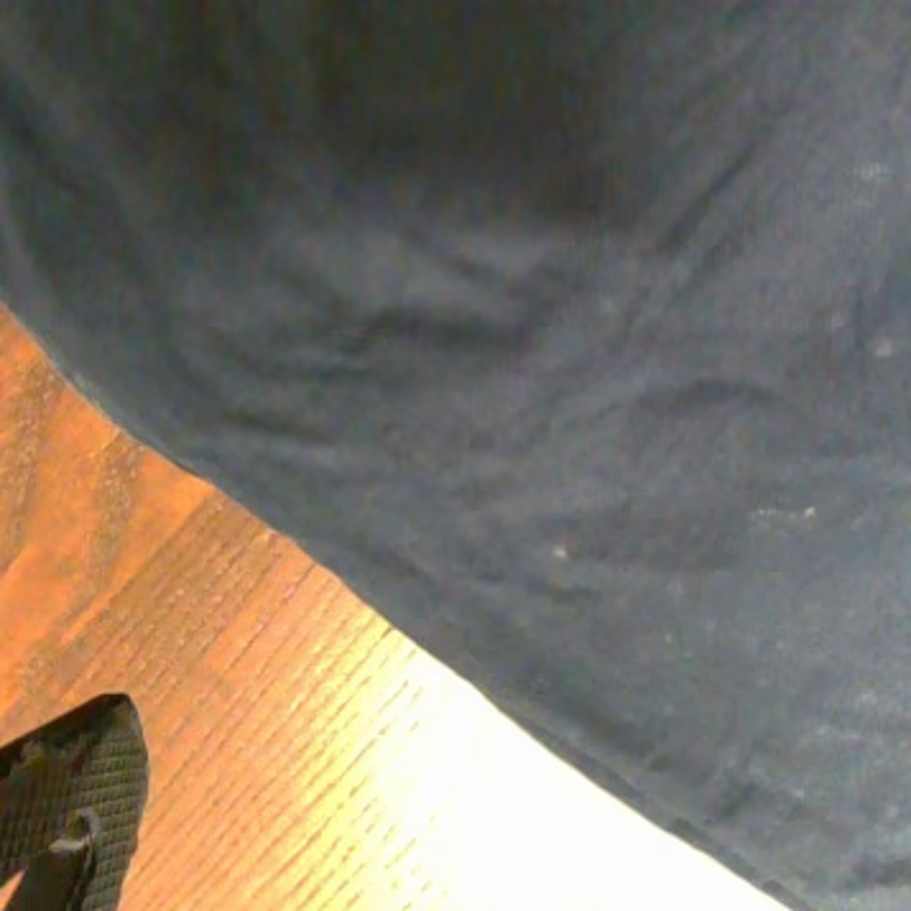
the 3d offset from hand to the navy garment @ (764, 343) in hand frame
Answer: 0.047m right, 0.019m up and 0.103m forward
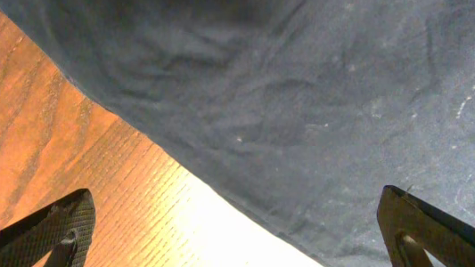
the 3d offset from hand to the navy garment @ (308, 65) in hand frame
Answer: 0.046m right, 0.019m up and 0.103m forward
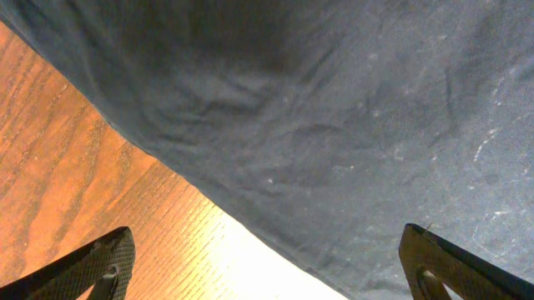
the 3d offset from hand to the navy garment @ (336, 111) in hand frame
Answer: 0.047m right, 0.019m up and 0.102m forward
